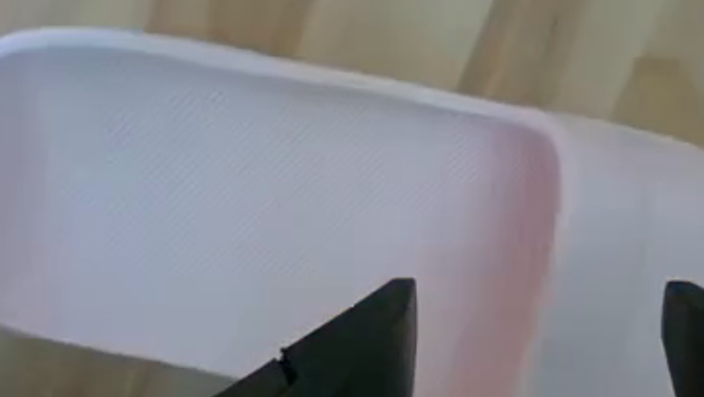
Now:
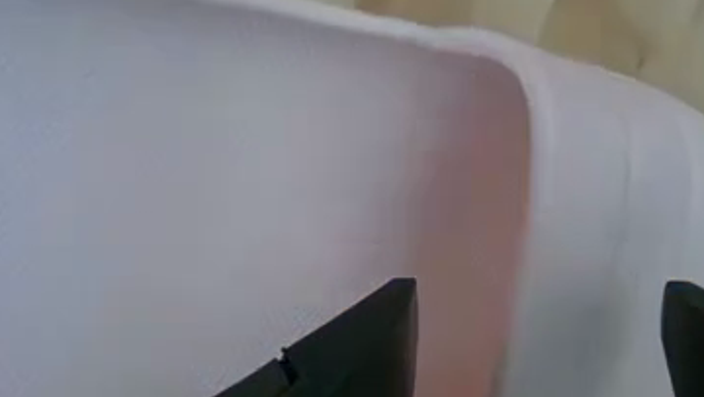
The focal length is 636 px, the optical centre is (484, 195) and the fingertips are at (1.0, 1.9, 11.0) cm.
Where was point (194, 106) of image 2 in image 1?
[331, 161]
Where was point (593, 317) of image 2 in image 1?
[616, 331]
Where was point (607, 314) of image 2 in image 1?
[630, 328]
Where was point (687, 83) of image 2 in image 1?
out of view
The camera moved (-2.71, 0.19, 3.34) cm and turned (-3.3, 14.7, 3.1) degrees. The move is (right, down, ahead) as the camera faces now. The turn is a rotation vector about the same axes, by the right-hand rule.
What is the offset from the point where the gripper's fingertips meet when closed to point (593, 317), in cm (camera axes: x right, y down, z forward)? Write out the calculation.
Same point in image 1: (616, 331)
Lens distortion: small
With the camera's turn undone = (616, 331) rotated by (3.3, -14.7, -3.1) degrees = (456, 288)
Shift in x = 456 - 593 = -137 px
Pixels from centre = 456 - 484 = -28 px
Depth = (focal length × move right - pixels from centre × move ahead) / shift = (636 × (-2.71) - (-28) × 3.34) / (-137) = (-1723.56 - (-93.52)) / (-137) = -1630.04 / (-137) = 11.9 cm
Right of the camera = (x - centre x) × depth / focal length = (593 - 484) × 11.9 / 636 = 2.0 cm
Down from the camera = (y - centre y) × depth / focal length = (317 - 195) × 11.9 / 636 = 2.3 cm
Offset = (right, down, depth) - fingertips = (2.0, 2.3, 11.9) - (1.0, 1.9, 11.0) = (1.0, 0.4, 0.9) cm
Is that point where the fingertips would close? maybe
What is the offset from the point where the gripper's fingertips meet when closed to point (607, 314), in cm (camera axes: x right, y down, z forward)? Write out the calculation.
Same point in image 1: (630, 328)
Lens distortion: small
With the camera's turn undone = (630, 328) rotated by (3.3, -14.7, -3.1) degrees = (469, 284)
Shift in x = 469 - 607 = -138 px
Pixels from centre = 469 - 484 = -15 px
Depth = (focal length × move right - pixels from centre × move ahead) / shift = (636 × (-2.71) - (-15) × 3.34) / (-138) = (-1723.56 - (-50.1)) / (-138) = -1673.46 / (-138) = 12.1 cm
Right of the camera = (x - centre x) × depth / focal length = (607 - 484) × 12.1 / 636 = 2.3 cm
Down from the camera = (y - centre y) × depth / focal length = (314 - 195) × 12.1 / 636 = 2.3 cm
Offset = (right, down, depth) - fingertips = (2.3, 2.3, 12.1) - (1.0, 1.9, 11.0) = (1.3, 0.4, 1.1) cm
Is that point where the fingertips would close? maybe
